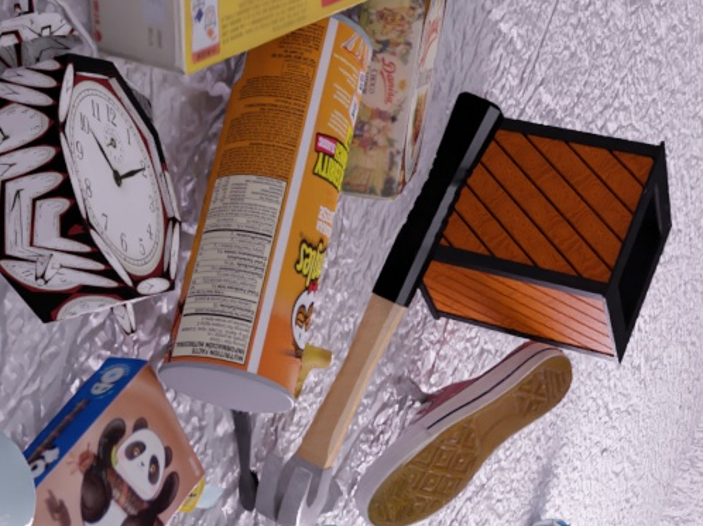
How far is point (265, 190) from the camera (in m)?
0.68
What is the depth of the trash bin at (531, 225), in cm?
109.3
